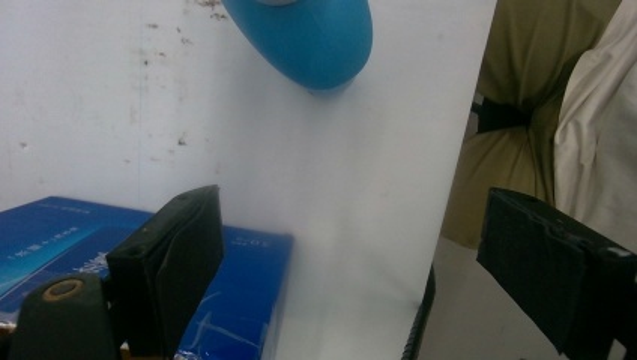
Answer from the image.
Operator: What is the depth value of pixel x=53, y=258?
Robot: About 21.8 centimetres.
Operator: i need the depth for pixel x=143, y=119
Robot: About 30.3 centimetres.
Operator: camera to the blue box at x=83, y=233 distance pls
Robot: About 25.9 centimetres.
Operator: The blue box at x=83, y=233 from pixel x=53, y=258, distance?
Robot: About 4.3 centimetres.
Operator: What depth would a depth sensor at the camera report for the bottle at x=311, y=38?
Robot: About 12.5 centimetres.
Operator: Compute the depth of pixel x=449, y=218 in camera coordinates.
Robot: About 46.4 centimetres.
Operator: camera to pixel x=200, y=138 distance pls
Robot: About 30.6 centimetres.
